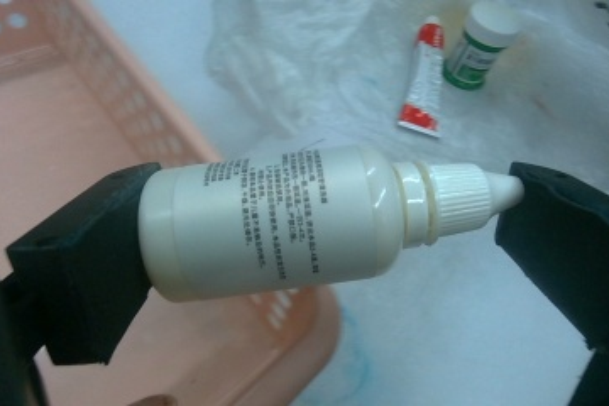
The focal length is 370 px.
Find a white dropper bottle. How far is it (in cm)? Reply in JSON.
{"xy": [296, 219], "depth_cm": 6.8}
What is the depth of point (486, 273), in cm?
22.3
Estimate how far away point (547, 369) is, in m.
0.199
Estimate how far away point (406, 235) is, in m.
0.074
